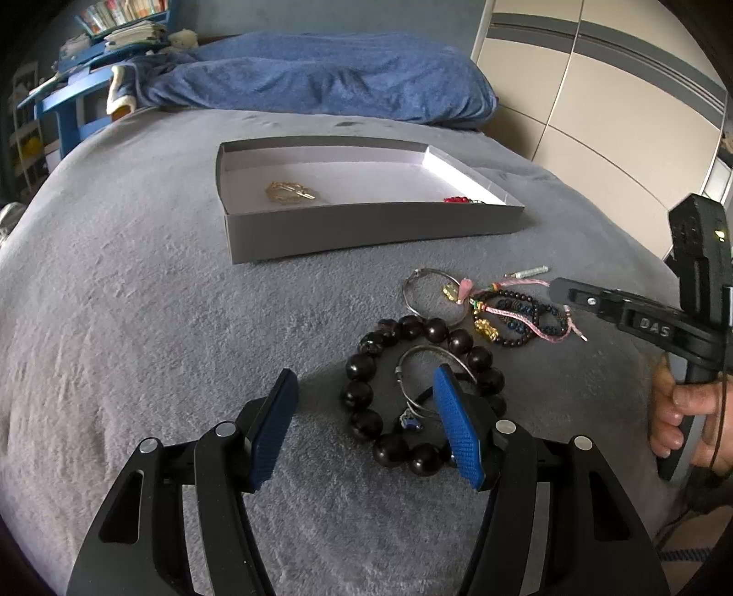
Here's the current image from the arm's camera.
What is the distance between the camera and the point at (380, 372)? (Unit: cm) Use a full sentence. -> The distance between the lens and the point at (380, 372) is 14 centimeters.
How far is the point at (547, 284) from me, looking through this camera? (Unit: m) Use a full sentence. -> The estimated depth of the point at (547, 284) from the camera is 0.23 meters.
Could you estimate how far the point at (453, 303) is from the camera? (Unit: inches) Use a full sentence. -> The point at (453, 303) is at a depth of 7 inches.
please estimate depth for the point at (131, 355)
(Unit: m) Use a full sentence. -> In this image, the depth of the point at (131, 355) is roughly 0.11 meters.
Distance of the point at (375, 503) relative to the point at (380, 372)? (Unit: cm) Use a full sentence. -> The straight-line distance between the point at (380, 372) and the point at (375, 503) is 6 centimeters.
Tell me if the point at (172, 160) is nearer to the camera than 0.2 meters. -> no
